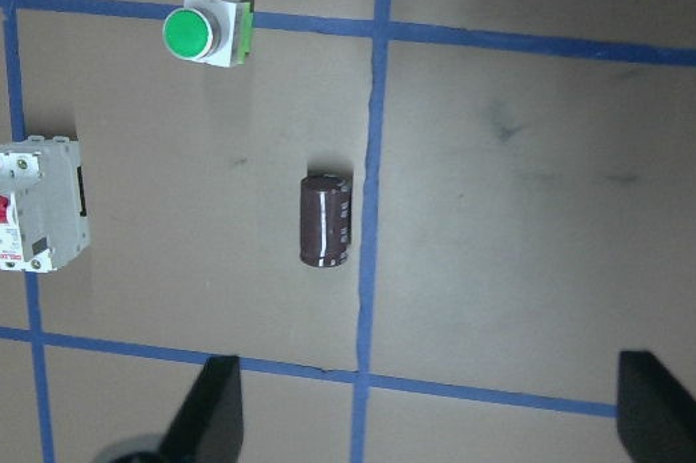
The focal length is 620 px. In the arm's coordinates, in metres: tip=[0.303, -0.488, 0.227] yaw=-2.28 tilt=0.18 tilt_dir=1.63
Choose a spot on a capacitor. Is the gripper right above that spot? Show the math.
Capacitor: pixel (326, 193)
Going straight down, the gripper lands at: (443, 155)
Offset right in the image ≈ -0.069 m
Offset up in the image ≈ -0.018 m
Image right, in the arm's axes = (cos(yaw), sin(yaw)) = (cos(-2.28), sin(-2.28)) = (-0.651, -0.759)
Image up, in the arm's axes = (-sin(yaw), cos(yaw)) = (0.759, -0.651)
Move = offset right · image right + offset up · image up = -0.069 · (-0.651, -0.759) + (-0.018) · (0.759, -0.651) = (0.031, 0.064) m
Goal = tip + move = (0.303, -0.488) + (0.031, 0.064) = (0.334, -0.424) m
Length of the move = √(0.031² + 0.064²) = 0.071 m
Lined up (within 0.02 m)? 0.071 ≥ 0.02, so no
